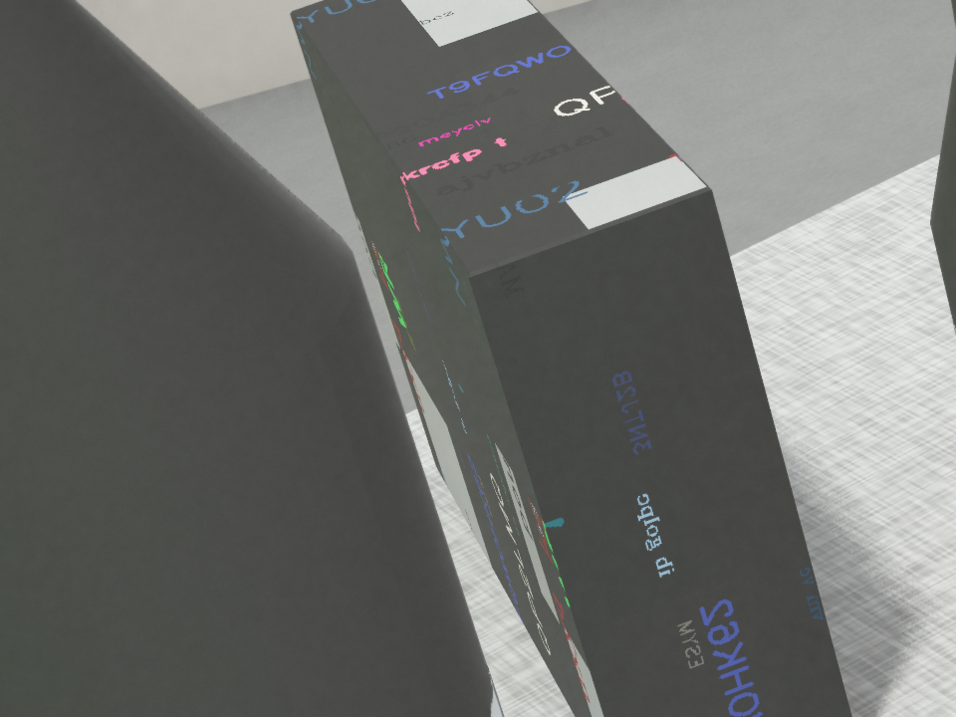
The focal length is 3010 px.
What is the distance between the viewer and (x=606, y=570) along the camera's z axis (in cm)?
68.5

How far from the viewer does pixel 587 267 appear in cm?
65.7

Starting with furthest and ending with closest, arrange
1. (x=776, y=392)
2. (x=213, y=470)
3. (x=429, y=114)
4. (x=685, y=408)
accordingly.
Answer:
(x=776, y=392) → (x=429, y=114) → (x=685, y=408) → (x=213, y=470)

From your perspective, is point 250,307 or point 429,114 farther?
point 429,114

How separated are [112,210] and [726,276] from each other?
0.262m

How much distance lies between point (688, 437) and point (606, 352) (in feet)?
0.098

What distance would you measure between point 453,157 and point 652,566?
0.109m

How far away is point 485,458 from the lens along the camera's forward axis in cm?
75.5

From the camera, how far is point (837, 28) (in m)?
3.403

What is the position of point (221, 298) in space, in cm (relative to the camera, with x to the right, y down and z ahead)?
(-3.7, -0.9, 43.1)

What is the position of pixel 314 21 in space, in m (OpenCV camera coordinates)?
(-0.045, -0.093, 0.834)

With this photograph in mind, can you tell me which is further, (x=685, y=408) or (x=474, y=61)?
(x=474, y=61)

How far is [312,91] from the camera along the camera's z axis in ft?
12.155

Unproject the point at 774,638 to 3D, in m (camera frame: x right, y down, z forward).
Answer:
(0.069, 0.065, 0.703)

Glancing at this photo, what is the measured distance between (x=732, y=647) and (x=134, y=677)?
287mm

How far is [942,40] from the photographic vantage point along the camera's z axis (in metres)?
3.285

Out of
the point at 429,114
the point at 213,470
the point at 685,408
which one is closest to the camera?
the point at 213,470

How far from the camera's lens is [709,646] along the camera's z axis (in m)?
0.699

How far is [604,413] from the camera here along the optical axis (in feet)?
2.201

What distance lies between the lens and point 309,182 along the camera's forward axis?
11.255ft

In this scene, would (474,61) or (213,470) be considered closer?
(213,470)

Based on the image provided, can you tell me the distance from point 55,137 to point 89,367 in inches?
1.30
